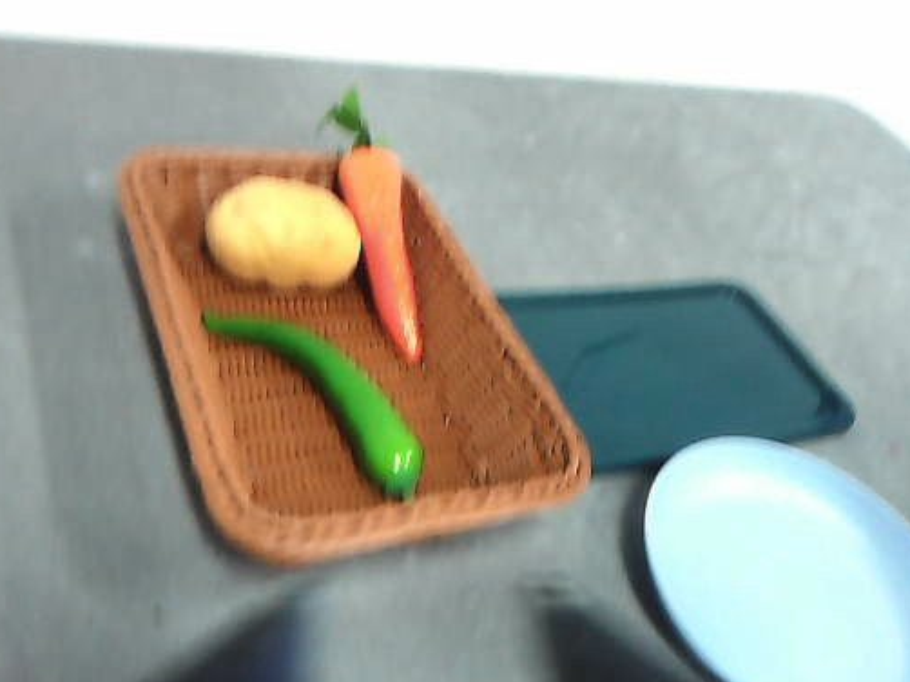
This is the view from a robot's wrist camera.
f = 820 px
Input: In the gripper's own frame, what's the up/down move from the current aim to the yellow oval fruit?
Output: 0.014 metres up
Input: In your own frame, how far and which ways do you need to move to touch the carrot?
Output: 0.028 metres left, 0.004 metres up and 0.413 metres forward
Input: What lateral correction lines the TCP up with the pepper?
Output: 0.052 metres left
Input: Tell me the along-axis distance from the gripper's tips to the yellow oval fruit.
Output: roughly 0.384 metres
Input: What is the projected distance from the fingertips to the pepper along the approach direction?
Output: roughly 0.322 metres
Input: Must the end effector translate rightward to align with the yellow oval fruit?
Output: nope
